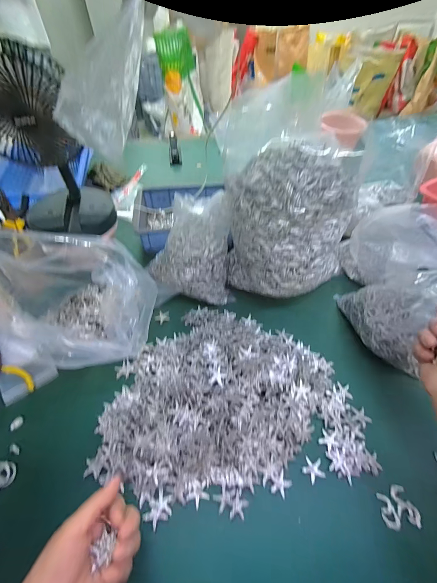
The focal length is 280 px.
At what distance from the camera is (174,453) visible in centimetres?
35.8

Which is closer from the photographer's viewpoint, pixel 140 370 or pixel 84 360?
pixel 84 360

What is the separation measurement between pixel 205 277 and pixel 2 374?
0.373 meters

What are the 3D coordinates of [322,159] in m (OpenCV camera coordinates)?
(0.137, -0.174, 0.365)

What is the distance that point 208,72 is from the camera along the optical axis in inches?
92.51

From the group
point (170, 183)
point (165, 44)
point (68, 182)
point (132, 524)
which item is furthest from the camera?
point (165, 44)

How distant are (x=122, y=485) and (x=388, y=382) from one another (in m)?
0.421

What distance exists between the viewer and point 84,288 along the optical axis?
0.519 metres

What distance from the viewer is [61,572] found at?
24.2 cm

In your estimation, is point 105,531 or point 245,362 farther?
point 245,362

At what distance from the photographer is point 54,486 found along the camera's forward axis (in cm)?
39.6

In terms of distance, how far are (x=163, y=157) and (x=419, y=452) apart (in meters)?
0.960

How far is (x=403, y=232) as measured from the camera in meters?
0.521

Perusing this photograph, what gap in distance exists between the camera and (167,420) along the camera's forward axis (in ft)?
1.236

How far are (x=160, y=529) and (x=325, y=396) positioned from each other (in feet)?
0.945

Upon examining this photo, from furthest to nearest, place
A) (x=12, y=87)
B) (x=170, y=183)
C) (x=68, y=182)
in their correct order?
(x=170, y=183), (x=68, y=182), (x=12, y=87)

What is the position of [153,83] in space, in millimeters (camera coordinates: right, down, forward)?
(-538, -1710, 2276)

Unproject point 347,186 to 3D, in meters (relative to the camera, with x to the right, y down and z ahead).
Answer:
(0.173, -0.142, 0.372)

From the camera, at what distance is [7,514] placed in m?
0.360

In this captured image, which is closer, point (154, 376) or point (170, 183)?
point (154, 376)

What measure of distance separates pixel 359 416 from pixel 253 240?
0.311 m

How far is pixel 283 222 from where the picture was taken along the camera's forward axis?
402 millimetres

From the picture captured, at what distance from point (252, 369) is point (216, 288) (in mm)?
183
